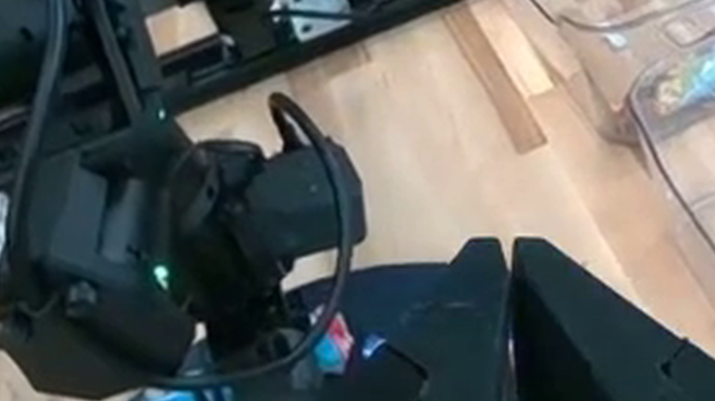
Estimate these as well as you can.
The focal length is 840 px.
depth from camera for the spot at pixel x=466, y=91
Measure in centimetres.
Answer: 62.4
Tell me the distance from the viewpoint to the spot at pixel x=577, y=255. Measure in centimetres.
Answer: 49.0
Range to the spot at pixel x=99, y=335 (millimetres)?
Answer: 298
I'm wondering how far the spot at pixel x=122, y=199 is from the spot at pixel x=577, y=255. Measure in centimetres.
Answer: 28.0
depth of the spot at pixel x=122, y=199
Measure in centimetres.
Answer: 31.4
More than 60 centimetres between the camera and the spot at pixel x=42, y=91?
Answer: Nope.
